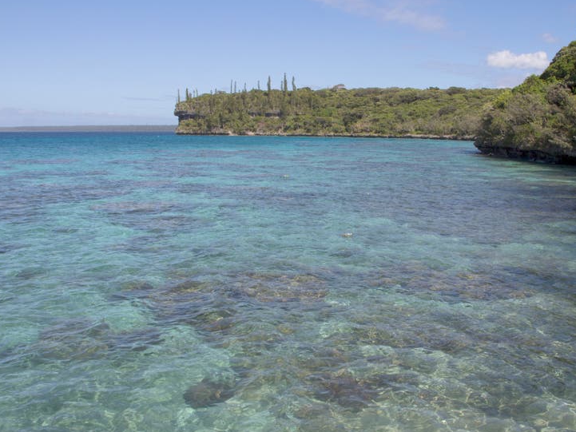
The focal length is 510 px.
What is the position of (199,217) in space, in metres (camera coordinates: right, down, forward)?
(-3.71, 0.08, 21.87)

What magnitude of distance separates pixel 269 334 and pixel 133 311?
312cm

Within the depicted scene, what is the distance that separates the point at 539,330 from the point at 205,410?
6507mm

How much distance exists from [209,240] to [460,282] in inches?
334

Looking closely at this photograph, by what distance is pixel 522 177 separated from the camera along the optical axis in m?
41.0

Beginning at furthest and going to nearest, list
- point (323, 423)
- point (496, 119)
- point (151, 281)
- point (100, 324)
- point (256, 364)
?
point (496, 119)
point (151, 281)
point (100, 324)
point (256, 364)
point (323, 423)

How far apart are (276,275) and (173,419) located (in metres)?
6.42

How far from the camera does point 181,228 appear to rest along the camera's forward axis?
19.3 m

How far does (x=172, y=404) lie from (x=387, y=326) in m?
4.35

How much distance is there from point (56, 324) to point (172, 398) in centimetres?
378

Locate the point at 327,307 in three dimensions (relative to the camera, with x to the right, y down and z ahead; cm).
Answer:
(84, 195, 1086)

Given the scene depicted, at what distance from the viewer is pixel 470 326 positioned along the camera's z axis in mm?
9729

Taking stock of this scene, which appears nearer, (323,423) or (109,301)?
(323,423)

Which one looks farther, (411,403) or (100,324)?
(100,324)

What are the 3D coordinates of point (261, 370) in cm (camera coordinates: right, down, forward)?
(-41, 247, 816)

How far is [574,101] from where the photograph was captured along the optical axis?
4684 cm

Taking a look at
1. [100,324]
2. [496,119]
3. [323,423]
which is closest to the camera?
[323,423]

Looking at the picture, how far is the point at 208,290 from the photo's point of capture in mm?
12024

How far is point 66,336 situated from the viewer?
31.1 ft

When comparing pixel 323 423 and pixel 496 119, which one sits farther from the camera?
pixel 496 119

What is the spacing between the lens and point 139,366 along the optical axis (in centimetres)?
838

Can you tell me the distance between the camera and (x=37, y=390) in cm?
763

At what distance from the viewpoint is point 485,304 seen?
36.0 feet
